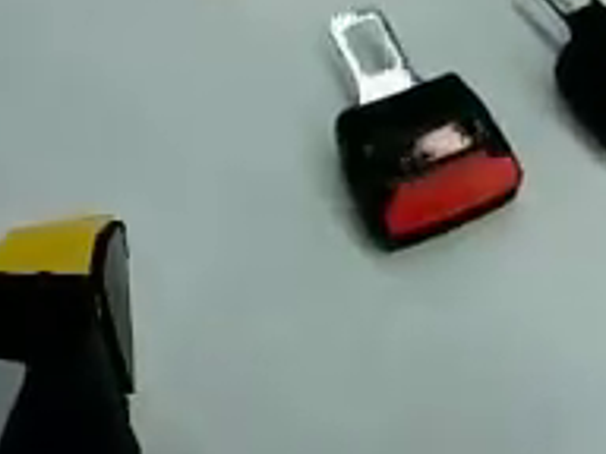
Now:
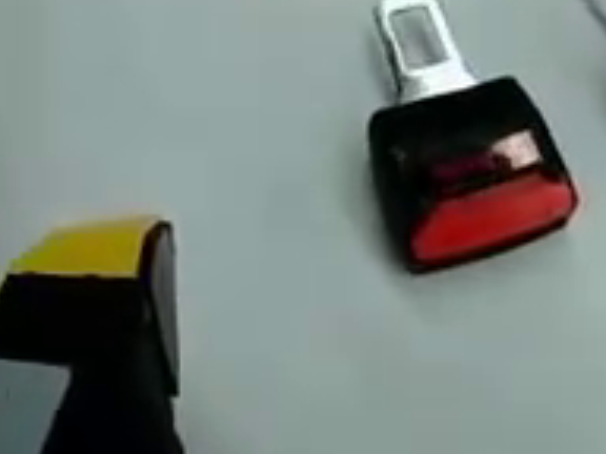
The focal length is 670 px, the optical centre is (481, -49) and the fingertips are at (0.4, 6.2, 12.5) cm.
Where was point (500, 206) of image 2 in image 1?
[456, 185]
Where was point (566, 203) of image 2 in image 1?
[513, 178]
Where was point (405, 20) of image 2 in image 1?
[357, 34]
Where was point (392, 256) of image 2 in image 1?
[364, 236]
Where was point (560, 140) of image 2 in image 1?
[502, 124]
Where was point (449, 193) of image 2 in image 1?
[411, 177]
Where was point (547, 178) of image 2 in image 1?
[494, 157]
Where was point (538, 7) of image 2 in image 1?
[473, 12]
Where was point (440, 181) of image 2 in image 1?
[402, 168]
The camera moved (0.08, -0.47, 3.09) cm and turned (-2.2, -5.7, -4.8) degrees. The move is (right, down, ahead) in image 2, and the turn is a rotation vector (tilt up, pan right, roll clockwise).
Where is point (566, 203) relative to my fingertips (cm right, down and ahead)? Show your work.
Match in image 1: (513, 178)
Lens distortion: too large to triangulate
Estimated depth ≈ 17.9 cm
Right of the camera ≈ 2.4 cm
Down from the camera ≈ 7.1 cm
From the fingertips = (right, down, depth) - fingertips = (2.4, 7.1, 17.9) - (0.4, 6.2, 12.5) = (2.0, 0.9, 5.4) cm
Is that point where the fingertips would close? no
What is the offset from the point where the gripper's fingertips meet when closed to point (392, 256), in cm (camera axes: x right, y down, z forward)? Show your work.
Match in image 1: (364, 236)
Lens distortion: significant, but it mostly cancels in the depth
With the camera's turn undone = (364, 236) rotated by (2.2, 5.7, 4.8) degrees = (411, 195)
Disparity in y = 195 - 256 = -61 px
Pixels from centre = 195 - (-49) = 244 px
Depth = (focal length * move down - pixels from centre * move ahead) / disparity = (670 * (-0.47) - 244 * 3.09) / (-61) = (-314.9 - 753.96) / (-61) = -1068.86 / (-61) = 17.5 cm
Right of the camera ≈ -2.5 cm
Down from the camera ≈ 8.7 cm
From the fingertips = (right, down, depth) - fingertips = (-2.5, 8.7, 17.5) - (0.4, 6.2, 12.5) = (-2.9, 2.5, 5.0) cm
Is that point where the fingertips would close? no
